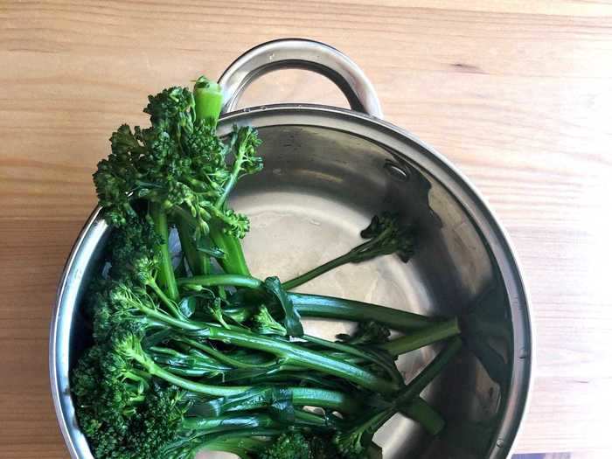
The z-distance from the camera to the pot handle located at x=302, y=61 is 389 mm.
